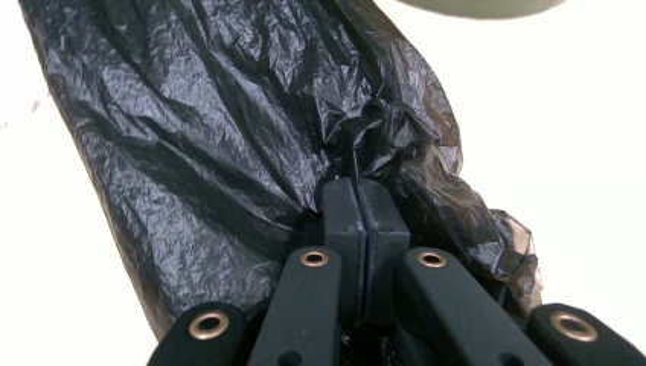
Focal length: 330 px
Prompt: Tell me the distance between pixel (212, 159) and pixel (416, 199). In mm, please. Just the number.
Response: 61

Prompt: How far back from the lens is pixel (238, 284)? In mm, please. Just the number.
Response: 88

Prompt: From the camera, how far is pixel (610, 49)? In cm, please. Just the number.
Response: 16.2

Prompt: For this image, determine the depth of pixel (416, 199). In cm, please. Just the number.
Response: 8.5

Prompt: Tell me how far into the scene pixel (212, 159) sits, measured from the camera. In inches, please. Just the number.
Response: 4.0

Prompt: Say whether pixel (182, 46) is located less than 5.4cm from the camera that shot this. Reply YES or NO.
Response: NO

